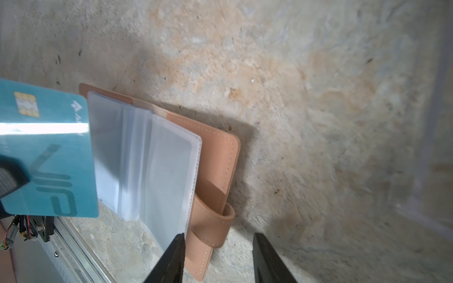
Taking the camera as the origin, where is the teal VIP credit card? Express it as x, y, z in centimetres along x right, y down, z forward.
-10.2, -1.3, 9.3
